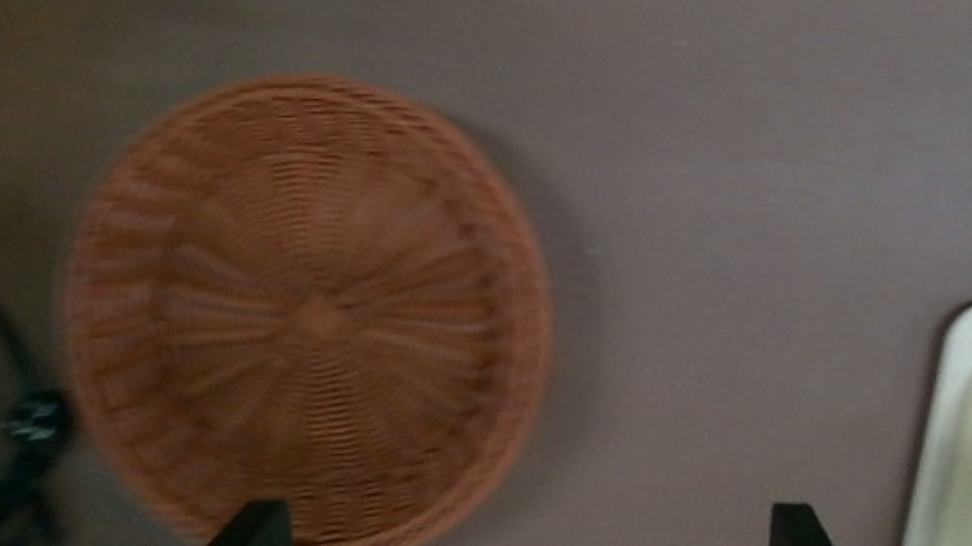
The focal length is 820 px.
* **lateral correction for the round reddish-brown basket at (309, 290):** Left: 0.17 meters
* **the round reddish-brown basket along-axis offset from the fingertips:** 0.35 meters
